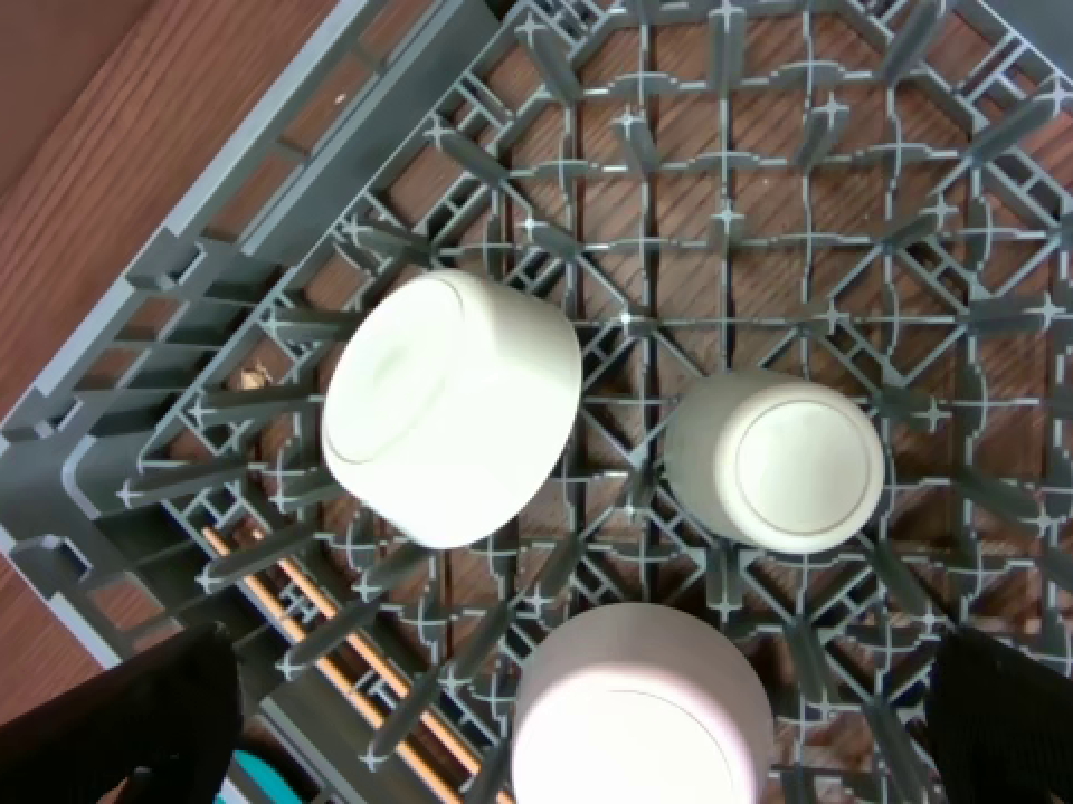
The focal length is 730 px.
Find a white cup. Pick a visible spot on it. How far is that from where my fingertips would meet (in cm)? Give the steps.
Where the fingertips would meet: pixel (580, 665), depth ~ 9.5 cm
White cup: pixel (450, 400), depth ~ 26.2 cm
Forward = object depth - fingertip depth = 26.2 - 9.5 = 16.7 cm
Right of the fingertips ~ -4.7 cm
Down from the fingertips ~ -3.4 cm
Total distance = sqrt(forward**2 + right**2 + down**2) = sqrt(16.7**2 + (-4.7)**2 + (-3.4)**2) = 17.7 cm
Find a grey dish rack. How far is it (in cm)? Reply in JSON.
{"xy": [157, 499], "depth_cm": 37.1}
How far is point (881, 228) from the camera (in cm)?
33.7
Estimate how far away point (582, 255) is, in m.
0.366
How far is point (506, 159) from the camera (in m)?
0.366
